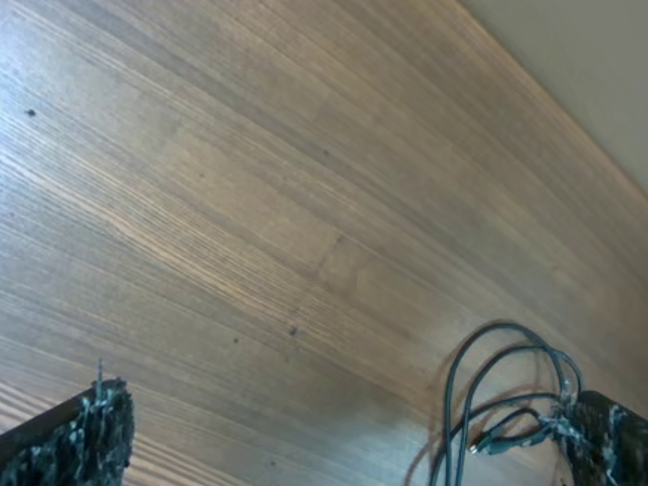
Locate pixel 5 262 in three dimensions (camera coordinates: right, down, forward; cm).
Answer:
(-21.9, 1.3, 34.5)

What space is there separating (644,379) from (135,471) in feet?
2.018

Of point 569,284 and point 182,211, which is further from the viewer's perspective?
point 569,284

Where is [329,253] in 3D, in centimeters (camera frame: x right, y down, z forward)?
(0.6, 0.9, 43.8)

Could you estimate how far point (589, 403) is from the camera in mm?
87

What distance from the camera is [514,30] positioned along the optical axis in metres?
0.499

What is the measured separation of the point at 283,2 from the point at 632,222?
20.14 inches

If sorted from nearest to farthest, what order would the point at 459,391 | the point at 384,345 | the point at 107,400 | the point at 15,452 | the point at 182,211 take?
the point at 15,452 → the point at 107,400 → the point at 182,211 → the point at 384,345 → the point at 459,391

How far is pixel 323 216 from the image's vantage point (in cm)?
43.6

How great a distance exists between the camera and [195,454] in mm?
391

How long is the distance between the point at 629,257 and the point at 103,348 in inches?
24.08

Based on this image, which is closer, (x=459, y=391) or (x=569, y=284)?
(x=459, y=391)

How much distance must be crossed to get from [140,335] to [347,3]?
1.128ft

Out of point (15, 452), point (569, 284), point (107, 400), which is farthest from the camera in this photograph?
point (569, 284)

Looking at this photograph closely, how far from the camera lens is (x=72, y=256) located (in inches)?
14.20

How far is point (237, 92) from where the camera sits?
1.341ft

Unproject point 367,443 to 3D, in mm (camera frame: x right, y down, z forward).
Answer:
(42, 188, 450)

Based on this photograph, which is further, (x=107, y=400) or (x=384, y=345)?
(x=384, y=345)

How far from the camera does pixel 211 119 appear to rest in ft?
1.313

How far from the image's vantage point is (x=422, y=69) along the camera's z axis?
18.92 inches

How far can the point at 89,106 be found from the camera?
36.6 cm

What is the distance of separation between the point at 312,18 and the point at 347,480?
423 mm
